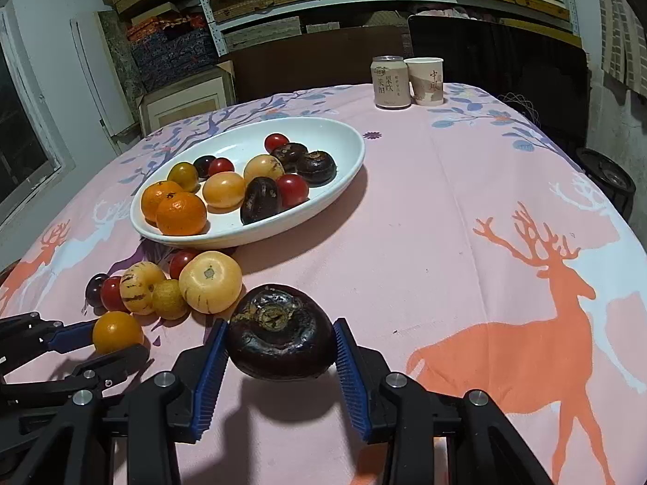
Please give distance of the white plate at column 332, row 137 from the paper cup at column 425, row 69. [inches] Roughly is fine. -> Around 10 inches.
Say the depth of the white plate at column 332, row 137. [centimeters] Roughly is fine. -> I'd estimate 31 centimeters.
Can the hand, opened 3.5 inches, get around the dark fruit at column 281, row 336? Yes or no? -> yes
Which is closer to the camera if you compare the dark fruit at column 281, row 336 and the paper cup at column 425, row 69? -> The nearer one is the dark fruit.
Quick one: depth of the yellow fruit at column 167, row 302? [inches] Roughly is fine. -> That's 7 inches.
